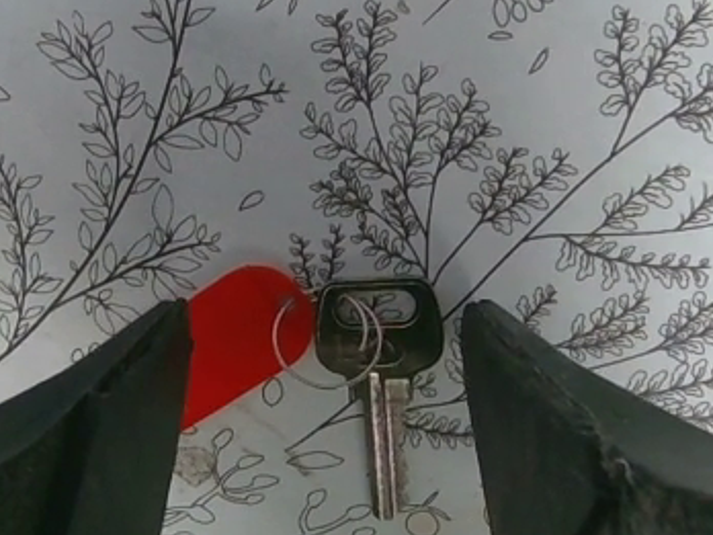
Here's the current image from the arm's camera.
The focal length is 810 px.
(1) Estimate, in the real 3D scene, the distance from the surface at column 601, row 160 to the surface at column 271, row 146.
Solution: 6.0 centimeters
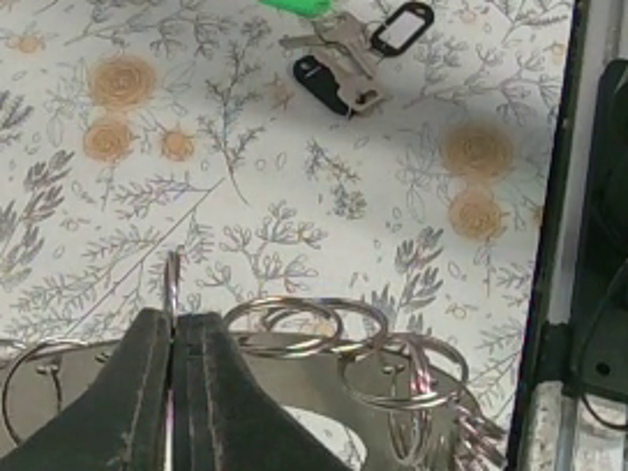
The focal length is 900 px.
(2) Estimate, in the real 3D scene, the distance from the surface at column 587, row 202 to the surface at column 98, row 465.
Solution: 43.6 centimeters
